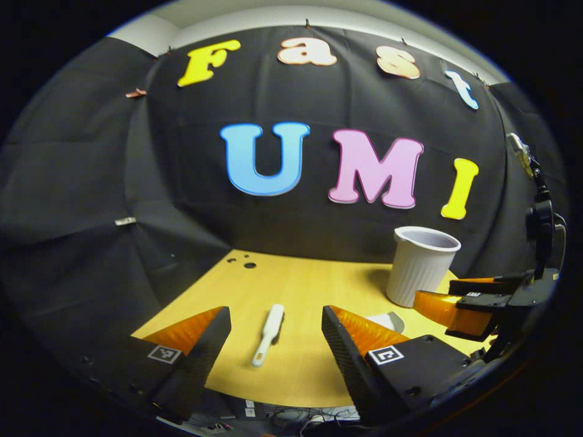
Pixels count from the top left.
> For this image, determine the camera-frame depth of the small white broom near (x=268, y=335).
Looks like 373 mm.
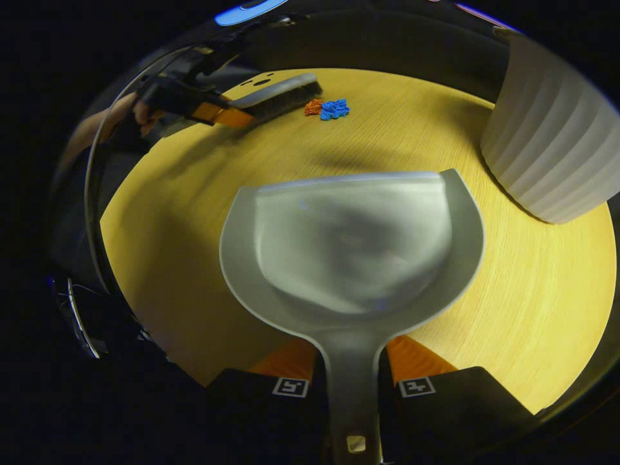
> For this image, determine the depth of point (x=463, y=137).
Looks like 195 mm.
